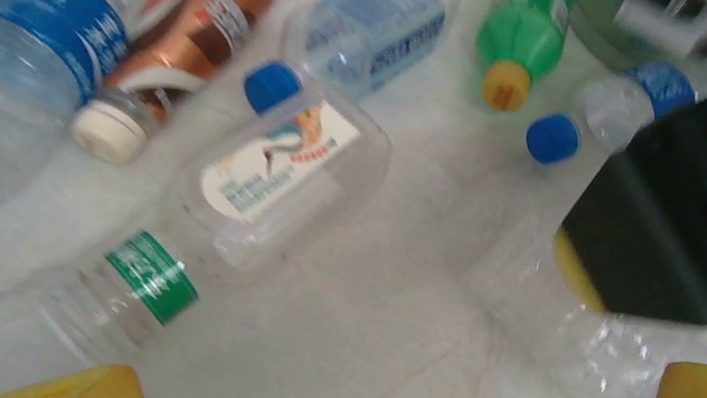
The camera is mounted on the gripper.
1. For a grab at the centre of this view, which way would the grab be too far relative to the white cap at pixel x=106, y=132, right or left?
right
2. To set a cup at the far left of the pair in the image, next to which object should it go, the green bottle at pixel x=523, y=32 or the white cap at pixel x=106, y=132?
the white cap
3. In an image editor, if I drag the green bottle at pixel x=523, y=32 horizontally until it overlaps the gripper, which direction, right or left, do I drag?
left
4. Suppose you tipped the photo onto its side so its top edge faced right. Which of the white cap at pixel x=106, y=132 or the green bottle at pixel x=523, y=32 would sit nearer the right edge?
the green bottle
